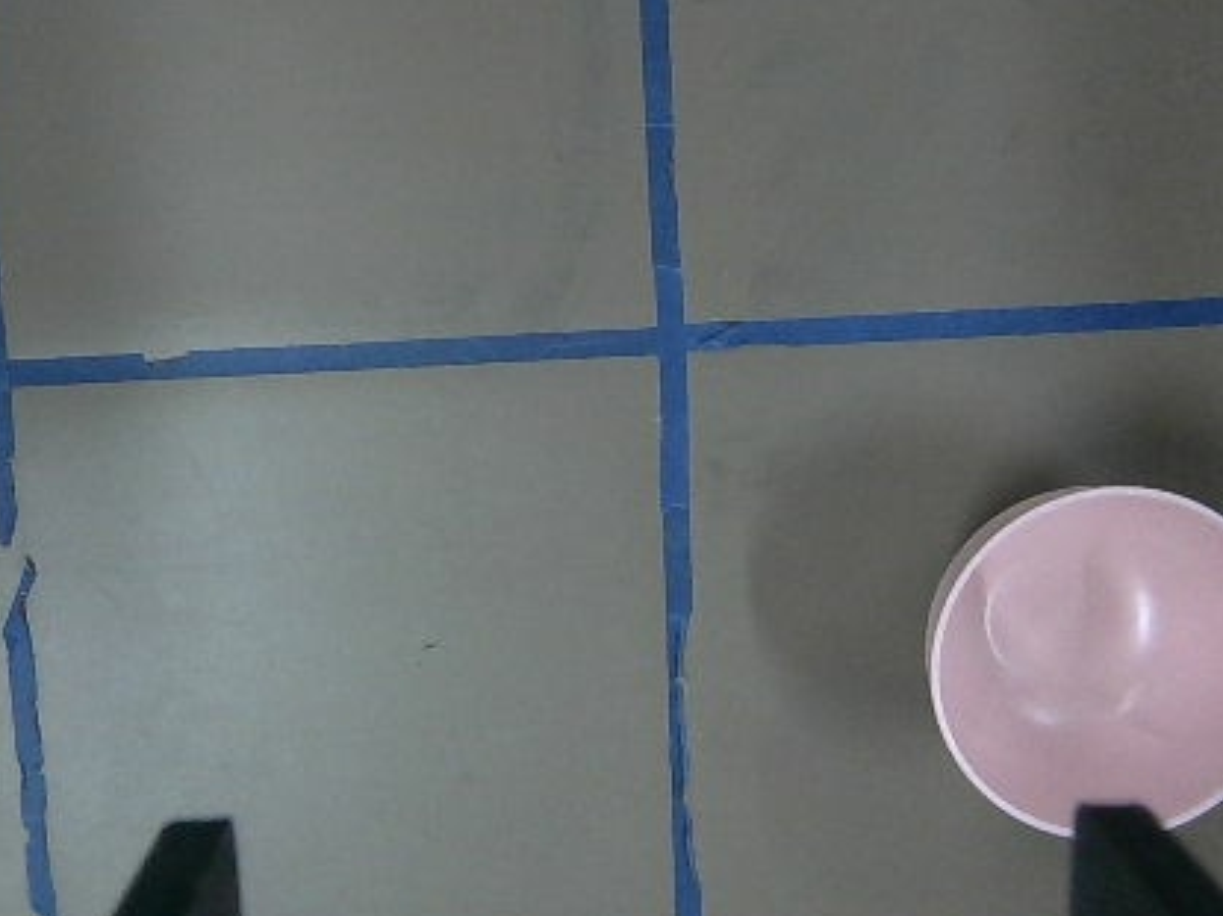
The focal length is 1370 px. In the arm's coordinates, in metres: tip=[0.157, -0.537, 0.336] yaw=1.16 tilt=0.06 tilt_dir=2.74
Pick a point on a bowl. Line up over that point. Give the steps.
Bowl: pixel (1112, 625)
Going straight down, the gripper lands at: (588, 468)
Gap right in the image ≈ 0.188 m
Gap up in the image ≈ -0.061 m
Image right, in the arm's axes = (cos(yaw), sin(yaw)) = (cos(1.16), sin(1.16)) = (0.399, 0.917)
Image up, in the arm's axes = (-sin(yaw), cos(yaw)) = (-0.917, 0.399)
Move = gap right × image right + gap up × image up = 0.188 × (0.399, 0.917) + (-0.061) × (-0.917, 0.399) = (0.131, 0.148) m
Target = tip + move = (0.157, -0.537) + (0.131, 0.148) = (0.288, -0.389) m
Distance to move = √(0.131² + 0.148²) = 0.198 m
Lined up before moving (within 0.02 m)? 0.198 ≥ 0.02, so no
